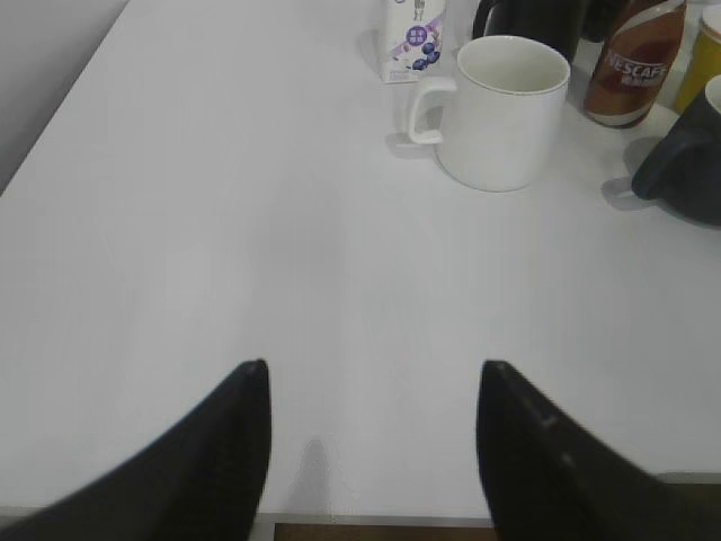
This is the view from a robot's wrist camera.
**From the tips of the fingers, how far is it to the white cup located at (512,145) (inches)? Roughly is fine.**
About 13 inches from the white cup located at (512,145).

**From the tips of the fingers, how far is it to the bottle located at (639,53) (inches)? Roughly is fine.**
About 17 inches from the bottle located at (639,53).

